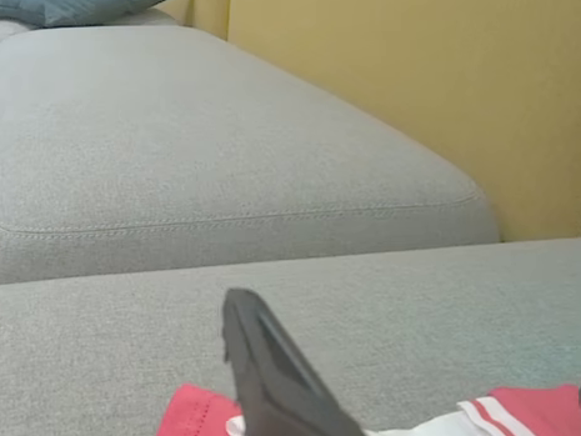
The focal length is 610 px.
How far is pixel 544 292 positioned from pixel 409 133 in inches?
20.37

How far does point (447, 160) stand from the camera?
2.647ft

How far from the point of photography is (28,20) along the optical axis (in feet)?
4.985

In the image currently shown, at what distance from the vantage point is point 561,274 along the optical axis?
1.526 feet

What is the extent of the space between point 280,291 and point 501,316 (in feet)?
0.408

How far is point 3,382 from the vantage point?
277 mm

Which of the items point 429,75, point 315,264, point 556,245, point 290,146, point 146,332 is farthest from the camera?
point 429,75

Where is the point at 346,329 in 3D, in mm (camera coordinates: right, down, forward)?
(30, 63, 367)

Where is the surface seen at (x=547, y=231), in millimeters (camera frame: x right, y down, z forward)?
(260, 17, 748)

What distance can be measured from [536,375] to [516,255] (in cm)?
16.2

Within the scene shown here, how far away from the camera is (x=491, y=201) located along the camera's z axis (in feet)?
2.610

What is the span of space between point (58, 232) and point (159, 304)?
215 mm

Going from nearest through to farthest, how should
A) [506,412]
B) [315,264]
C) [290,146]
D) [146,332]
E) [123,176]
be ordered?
1. [506,412]
2. [146,332]
3. [315,264]
4. [123,176]
5. [290,146]

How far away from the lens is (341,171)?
68.9 centimetres

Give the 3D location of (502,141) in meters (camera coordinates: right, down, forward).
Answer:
(0.225, -0.083, 0.781)

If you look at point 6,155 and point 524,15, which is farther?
point 524,15

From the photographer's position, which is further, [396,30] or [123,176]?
[396,30]

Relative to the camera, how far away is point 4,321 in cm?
33.2

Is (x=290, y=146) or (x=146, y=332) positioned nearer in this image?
(x=146, y=332)

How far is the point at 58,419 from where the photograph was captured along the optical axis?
0.260 m

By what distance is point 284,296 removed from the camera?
40.1 centimetres

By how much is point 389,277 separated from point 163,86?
57.6cm

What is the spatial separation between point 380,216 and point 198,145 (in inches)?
7.99
